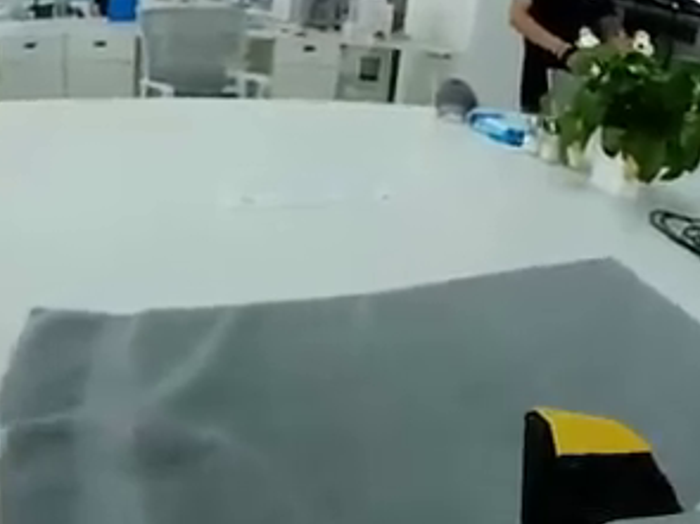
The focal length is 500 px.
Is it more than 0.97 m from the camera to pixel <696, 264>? no
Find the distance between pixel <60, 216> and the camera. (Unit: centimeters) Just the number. 53.3
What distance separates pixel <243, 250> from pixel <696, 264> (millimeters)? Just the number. 694
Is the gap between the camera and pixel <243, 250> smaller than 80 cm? yes
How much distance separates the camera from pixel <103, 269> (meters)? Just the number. 0.459
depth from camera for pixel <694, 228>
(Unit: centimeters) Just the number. 80.7
